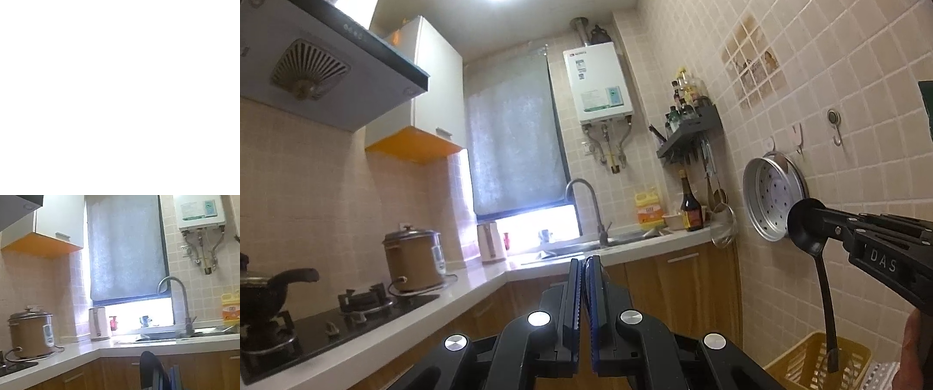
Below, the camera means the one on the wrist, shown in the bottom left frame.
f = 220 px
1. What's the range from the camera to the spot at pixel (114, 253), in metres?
1.82 m
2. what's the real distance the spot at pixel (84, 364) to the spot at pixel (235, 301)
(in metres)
1.03 m
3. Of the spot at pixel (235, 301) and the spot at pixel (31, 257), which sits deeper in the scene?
the spot at pixel (31, 257)
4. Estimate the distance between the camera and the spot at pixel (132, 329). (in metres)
1.75 m
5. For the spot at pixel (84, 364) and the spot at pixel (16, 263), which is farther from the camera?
the spot at pixel (16, 263)
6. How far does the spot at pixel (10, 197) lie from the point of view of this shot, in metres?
0.90 m
